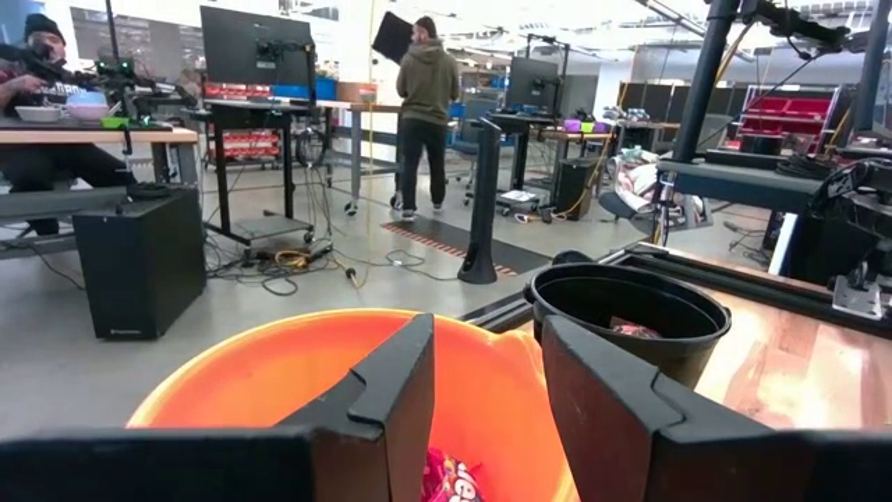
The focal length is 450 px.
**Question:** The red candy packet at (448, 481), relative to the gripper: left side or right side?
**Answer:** Left, no doubt.

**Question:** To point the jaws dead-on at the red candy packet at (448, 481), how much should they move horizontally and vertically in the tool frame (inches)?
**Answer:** It's 0.4 in left and 4.6 in down in the gripper's frame.

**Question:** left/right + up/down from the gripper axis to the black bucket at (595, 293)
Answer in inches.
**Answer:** To center the black bucket at (595, 293) on the tool axis, the gripper moves 4.9 in right and 4.7 in down.

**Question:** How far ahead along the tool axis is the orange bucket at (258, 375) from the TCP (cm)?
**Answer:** The orange bucket at (258, 375) is 8.7 cm ahead.

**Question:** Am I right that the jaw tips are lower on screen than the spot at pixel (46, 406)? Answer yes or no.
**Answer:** No.

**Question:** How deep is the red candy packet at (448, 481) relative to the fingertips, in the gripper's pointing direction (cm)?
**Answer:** It's 6.5 cm.

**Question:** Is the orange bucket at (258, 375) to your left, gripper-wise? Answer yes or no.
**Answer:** yes

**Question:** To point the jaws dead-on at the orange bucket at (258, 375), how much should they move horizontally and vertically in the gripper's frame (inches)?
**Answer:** Aligning the claw with the orange bucket at (258, 375) in the tool frame takes 4.0 in left and 2.9 in down.

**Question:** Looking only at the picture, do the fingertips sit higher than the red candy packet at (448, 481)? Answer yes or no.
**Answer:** Yes.

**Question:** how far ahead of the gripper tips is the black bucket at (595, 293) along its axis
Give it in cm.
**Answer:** The black bucket at (595, 293): 28.5 cm.

